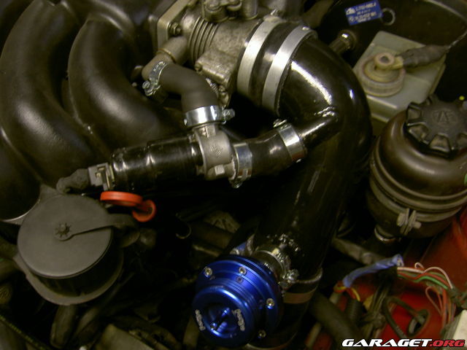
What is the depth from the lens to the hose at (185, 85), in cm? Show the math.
Opposite edges: (168, 63), (208, 106)
True size parallel to the image plane ≈ 5.1 cm
Size in the image = sqrt((208 - 168)^2 + (106 - 63)^2) = 59 px
Focal length ≈ 460 px
Distance = focal length * true size / size in the image = 460 * 5.1 / 59 = 39.8 cm
